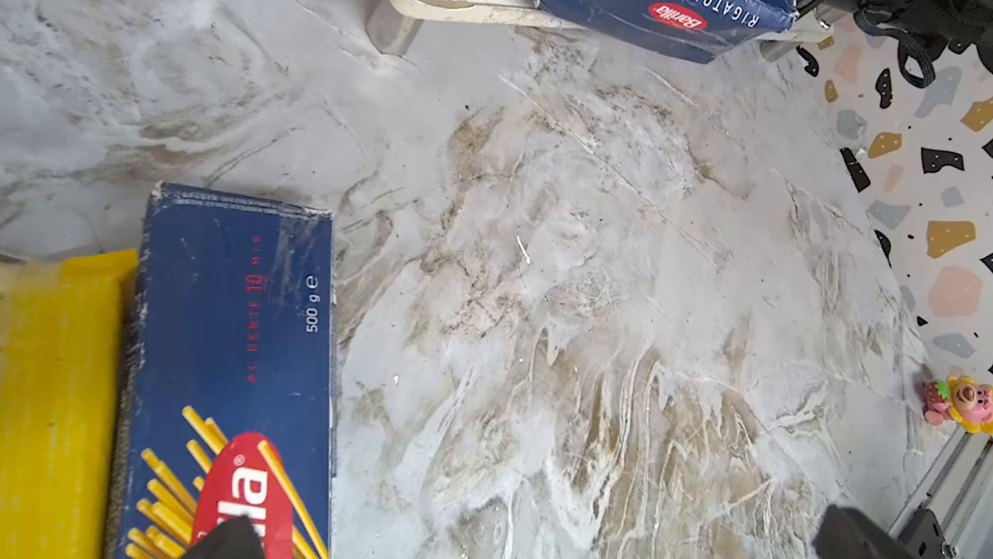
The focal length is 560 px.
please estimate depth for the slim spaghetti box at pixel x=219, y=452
0.203 m
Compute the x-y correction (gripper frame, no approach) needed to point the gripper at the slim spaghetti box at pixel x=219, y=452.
left by 0.119 m, down by 0.072 m
